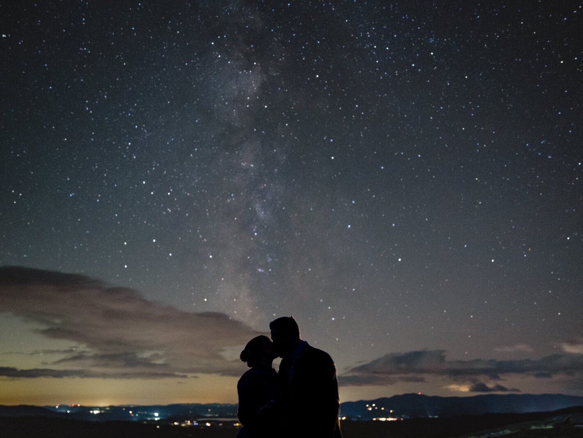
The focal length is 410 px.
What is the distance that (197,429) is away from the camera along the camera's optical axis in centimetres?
6937

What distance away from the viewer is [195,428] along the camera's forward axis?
72443 millimetres

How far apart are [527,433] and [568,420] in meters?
8.54

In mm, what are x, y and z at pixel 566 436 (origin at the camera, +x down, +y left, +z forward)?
(19675, -24368, 35366)

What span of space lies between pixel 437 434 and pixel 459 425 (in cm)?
1192

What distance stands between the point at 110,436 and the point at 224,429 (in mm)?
19231

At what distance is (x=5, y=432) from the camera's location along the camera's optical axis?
63.2 meters

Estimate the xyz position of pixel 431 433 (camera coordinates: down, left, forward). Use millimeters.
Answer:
(32799, -21048, 60384)

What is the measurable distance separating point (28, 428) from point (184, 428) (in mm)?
25108

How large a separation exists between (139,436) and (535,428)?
171 ft

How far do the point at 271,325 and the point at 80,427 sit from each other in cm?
8636

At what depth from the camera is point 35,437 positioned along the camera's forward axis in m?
59.7

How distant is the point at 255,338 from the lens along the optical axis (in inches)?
136

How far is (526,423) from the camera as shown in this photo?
54634 mm

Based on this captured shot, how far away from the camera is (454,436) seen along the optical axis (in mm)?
52724

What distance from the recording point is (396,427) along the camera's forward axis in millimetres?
73100

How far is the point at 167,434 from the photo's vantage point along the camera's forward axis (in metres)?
61.2

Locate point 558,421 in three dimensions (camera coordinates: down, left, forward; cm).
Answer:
(2628, -3401, 5076)
